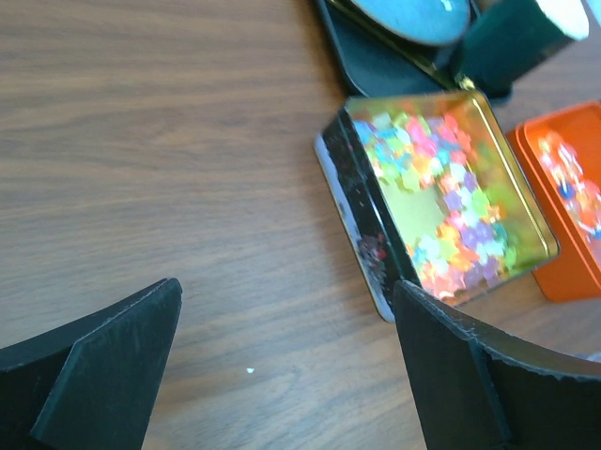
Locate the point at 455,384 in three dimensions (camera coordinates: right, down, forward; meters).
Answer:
(0.037, 0.039, 0.090)

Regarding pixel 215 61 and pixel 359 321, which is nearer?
pixel 359 321

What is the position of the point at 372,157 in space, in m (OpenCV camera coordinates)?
(0.057, -0.061, 0.316)

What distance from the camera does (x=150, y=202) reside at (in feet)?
0.80

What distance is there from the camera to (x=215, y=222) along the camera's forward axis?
25.8 cm

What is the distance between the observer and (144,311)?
114 mm

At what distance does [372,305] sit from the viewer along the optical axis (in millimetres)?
288

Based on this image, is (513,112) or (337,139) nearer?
(337,139)

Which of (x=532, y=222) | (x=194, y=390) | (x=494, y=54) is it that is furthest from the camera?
(x=494, y=54)

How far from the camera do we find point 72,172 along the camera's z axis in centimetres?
23.1

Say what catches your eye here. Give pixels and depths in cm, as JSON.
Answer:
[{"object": "black tray", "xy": [376, 61], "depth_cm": 38.1}]

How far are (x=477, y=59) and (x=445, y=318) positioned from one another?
37.9 cm

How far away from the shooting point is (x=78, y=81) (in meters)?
0.25

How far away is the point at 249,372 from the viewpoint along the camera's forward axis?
23.6 centimetres

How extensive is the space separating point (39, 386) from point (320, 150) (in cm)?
26.2

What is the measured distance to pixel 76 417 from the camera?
8.0 cm

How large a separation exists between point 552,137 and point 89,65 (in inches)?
20.04

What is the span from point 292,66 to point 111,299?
0.25 m
